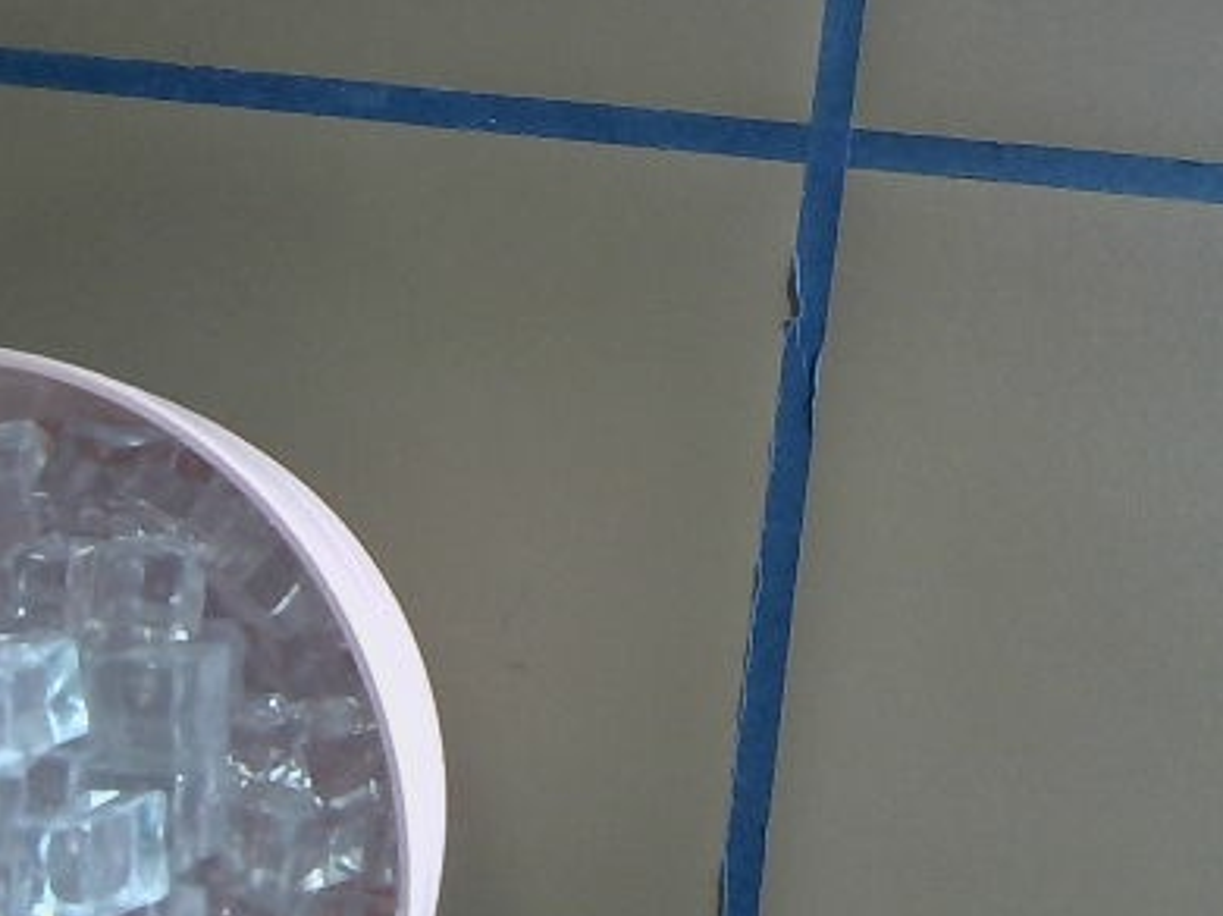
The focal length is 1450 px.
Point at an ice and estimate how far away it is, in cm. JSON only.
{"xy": [95, 864], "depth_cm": 31.6}
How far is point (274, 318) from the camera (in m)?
0.380
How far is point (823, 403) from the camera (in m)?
0.364
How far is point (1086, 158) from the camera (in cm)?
36.1
